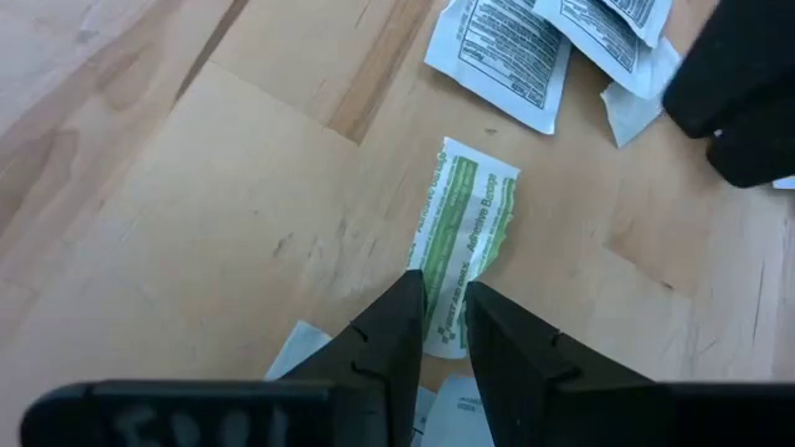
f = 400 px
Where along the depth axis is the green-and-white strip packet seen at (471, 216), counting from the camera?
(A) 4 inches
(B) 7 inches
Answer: A
